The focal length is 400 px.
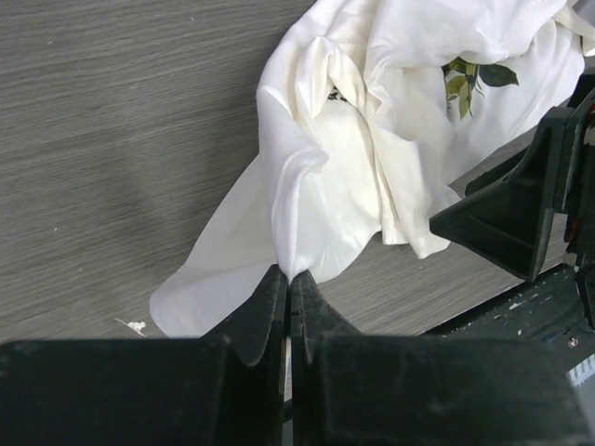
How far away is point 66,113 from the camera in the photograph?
252 mm

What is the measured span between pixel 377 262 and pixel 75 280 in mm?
227

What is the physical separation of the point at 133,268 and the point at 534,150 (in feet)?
0.83

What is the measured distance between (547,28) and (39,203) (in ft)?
1.45

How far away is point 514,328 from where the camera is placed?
0.40 m

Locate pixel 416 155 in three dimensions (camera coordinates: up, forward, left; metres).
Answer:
(0.051, 0.308, -0.091)

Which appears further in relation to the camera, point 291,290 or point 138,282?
point 138,282

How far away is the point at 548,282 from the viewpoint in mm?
415

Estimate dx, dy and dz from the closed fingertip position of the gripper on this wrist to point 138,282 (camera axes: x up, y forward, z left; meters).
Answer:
(-0.022, 0.122, 0.103)

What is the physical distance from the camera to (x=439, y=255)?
36.3 centimetres

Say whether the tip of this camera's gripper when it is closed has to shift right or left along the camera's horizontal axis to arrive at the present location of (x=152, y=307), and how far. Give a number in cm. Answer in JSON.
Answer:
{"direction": "left", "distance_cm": 9.2}

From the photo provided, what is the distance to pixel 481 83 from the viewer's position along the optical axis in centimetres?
34.3

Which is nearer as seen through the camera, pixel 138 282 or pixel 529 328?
pixel 138 282

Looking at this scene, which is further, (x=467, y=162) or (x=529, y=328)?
(x=529, y=328)

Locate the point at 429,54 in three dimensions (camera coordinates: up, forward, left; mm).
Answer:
(130, 309, -101)

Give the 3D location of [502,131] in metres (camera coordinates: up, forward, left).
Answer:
(0.080, 0.352, -0.180)

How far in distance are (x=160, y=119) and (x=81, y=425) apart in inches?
10.61

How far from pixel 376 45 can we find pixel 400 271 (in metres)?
0.18

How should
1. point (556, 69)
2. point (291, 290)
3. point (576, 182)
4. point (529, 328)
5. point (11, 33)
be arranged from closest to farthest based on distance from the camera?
point (291, 290)
point (576, 182)
point (11, 33)
point (556, 69)
point (529, 328)

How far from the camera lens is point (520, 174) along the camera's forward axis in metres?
0.23

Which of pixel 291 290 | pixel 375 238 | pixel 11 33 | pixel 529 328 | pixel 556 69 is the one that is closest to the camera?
pixel 291 290

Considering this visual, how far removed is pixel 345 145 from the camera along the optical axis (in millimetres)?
304

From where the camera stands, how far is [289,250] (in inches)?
5.42

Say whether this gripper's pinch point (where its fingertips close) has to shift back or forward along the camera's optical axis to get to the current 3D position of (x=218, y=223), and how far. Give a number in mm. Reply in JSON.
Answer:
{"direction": "forward", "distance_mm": 134}

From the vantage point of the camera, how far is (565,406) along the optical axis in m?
0.03

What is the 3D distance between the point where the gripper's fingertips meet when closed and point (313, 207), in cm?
14.7

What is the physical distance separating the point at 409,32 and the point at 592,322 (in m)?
0.37
